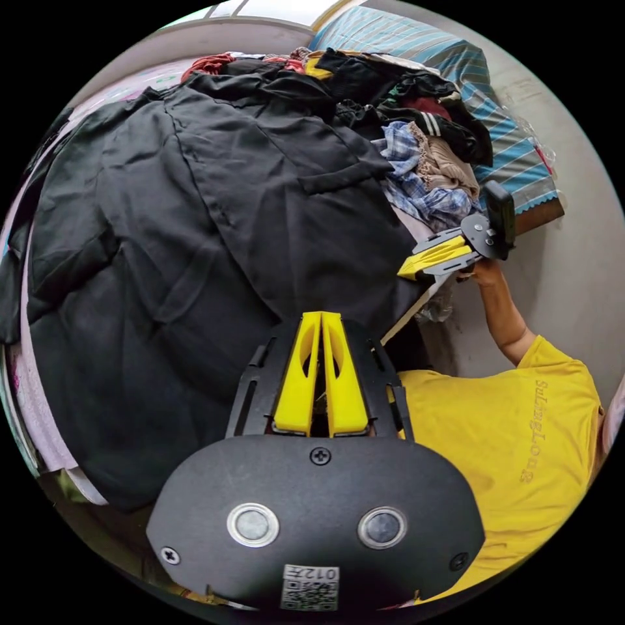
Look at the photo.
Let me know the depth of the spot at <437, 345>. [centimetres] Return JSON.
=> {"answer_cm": 172.5}
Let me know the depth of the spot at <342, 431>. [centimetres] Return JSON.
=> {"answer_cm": 6.0}
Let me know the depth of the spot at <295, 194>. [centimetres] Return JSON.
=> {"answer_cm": 23.0}
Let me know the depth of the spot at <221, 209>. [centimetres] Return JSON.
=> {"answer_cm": 17.4}
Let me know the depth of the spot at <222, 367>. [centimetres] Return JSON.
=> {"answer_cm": 15.6}
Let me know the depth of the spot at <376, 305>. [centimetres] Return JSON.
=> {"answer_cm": 25.4}
